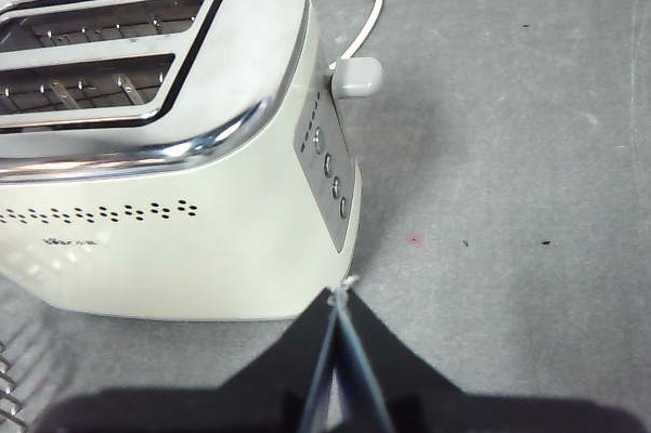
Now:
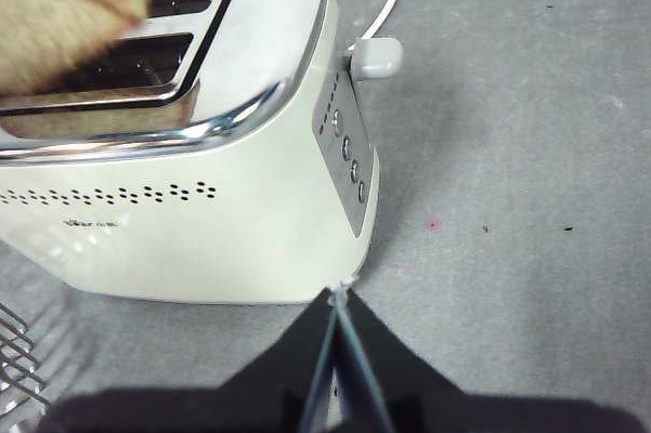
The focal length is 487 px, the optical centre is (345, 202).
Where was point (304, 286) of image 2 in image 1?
[287, 302]
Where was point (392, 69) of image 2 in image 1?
[372, 88]
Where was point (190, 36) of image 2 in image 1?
[171, 55]
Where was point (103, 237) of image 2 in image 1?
[83, 255]
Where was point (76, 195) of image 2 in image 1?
[55, 214]
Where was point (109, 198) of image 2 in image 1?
[89, 217]
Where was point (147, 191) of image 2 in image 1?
[128, 209]
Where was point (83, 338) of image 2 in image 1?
[62, 357]
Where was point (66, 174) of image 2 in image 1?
[45, 193]
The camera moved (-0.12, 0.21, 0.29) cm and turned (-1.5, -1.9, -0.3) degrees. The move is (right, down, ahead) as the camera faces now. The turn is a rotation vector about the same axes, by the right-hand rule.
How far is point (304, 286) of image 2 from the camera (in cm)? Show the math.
Match in image 1: (287, 302)
Lens distortion: small
Without the rotation = (287, 302) rotated by (1.5, 1.9, 0.3) degrees = (303, 288)
Parallax in y = 288 - 286 = 2 px, too small to triangulate
Depth by eye ≈ 31.0 cm
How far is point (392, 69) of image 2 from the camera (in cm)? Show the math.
Match in image 1: (372, 88)
Lens distortion: small
Without the rotation = (372, 88) rotated by (1.5, 1.9, 0.3) degrees = (389, 74)
Parallax in y = 74 - 69 = 5 px, too small to triangulate
Depth by eye ≈ 27.0 cm
